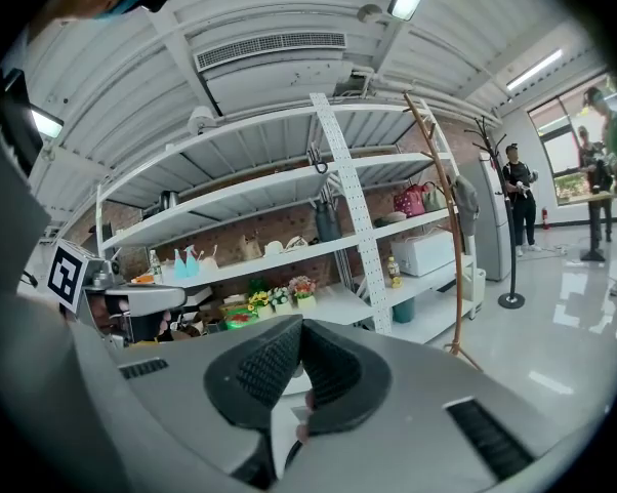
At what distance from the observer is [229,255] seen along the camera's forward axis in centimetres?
140.3

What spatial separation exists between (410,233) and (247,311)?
5.767 feet

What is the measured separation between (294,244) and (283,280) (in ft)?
2.19

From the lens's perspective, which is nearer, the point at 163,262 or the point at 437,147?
the point at 437,147

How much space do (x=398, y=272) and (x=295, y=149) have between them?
1.27m

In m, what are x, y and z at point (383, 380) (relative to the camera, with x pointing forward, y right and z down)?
(0.047, 0.030, 0.054)

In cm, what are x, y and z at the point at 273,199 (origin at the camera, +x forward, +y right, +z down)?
(113.9, -27.0, -36.0)

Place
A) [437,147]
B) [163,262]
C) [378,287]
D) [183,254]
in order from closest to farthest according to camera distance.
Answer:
[378,287] < [437,147] < [163,262] < [183,254]

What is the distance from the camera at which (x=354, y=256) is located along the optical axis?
4.891ft

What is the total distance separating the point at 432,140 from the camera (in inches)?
23.25

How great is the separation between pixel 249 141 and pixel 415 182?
66.69 inches

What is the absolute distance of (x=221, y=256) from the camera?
139.7cm

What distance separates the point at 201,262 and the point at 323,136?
1313mm

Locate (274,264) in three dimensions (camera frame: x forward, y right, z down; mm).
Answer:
(772, -174, 94)

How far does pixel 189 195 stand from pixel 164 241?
544mm

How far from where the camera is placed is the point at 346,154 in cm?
79.9

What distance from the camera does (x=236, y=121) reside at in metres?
1.28

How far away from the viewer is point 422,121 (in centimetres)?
58.4

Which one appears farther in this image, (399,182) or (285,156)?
(399,182)

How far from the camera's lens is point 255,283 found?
1.13 metres

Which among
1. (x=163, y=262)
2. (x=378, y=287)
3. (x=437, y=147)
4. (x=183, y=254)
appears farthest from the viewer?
(x=183, y=254)

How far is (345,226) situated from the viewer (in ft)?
4.77

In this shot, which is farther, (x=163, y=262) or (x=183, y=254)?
(x=183, y=254)
